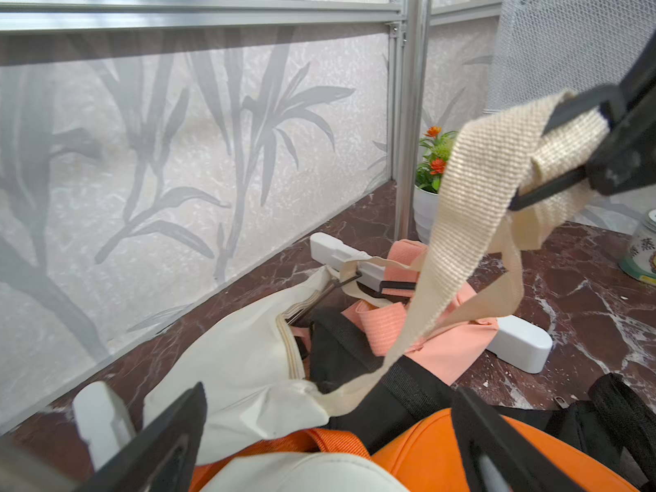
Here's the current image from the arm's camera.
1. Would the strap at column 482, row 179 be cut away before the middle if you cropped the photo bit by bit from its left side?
No
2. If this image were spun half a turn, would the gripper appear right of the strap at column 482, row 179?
Yes
